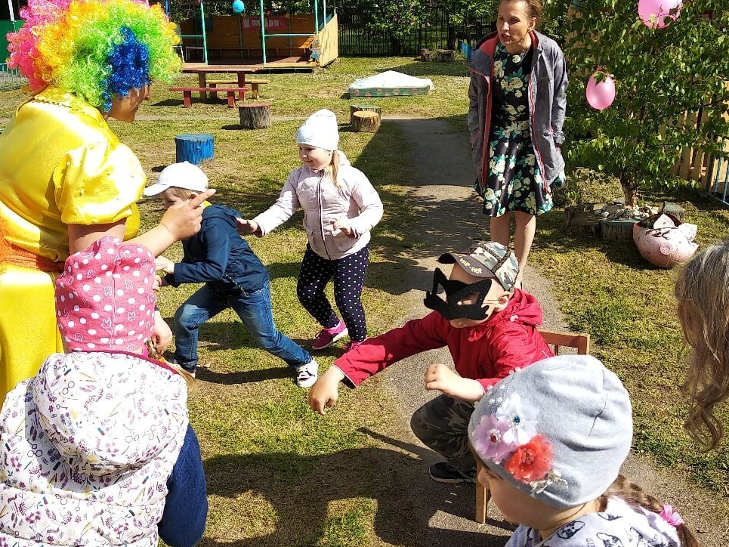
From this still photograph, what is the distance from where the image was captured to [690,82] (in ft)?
19.9

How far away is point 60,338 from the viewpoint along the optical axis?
8.60 feet

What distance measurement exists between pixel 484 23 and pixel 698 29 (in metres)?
23.7

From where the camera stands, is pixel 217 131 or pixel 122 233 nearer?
pixel 122 233

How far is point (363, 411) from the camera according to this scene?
4.20m

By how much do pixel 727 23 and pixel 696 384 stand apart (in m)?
4.91

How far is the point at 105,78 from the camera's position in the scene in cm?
251

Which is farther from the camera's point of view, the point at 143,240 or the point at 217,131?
the point at 217,131

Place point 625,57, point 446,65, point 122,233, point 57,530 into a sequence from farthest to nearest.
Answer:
point 446,65
point 625,57
point 122,233
point 57,530

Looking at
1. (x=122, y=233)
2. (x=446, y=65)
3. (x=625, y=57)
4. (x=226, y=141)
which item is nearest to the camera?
(x=122, y=233)

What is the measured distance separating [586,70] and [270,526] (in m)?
4.79

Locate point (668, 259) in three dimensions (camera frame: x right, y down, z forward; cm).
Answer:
(260, -12, 604)

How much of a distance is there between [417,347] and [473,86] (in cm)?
299

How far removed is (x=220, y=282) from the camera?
409cm

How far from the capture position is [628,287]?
575cm

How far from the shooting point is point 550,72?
5.04m

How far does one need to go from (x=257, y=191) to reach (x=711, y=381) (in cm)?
750

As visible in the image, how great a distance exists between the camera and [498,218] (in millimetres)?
5540

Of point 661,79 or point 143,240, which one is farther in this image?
point 661,79

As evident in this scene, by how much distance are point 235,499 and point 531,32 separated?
375cm

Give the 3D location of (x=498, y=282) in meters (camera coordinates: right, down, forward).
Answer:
(0.52, 0.03, 2.72)

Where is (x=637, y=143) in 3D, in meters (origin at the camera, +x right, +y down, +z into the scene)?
(2.43, -1.16, 6.24)

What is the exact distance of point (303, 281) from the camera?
4.65 meters
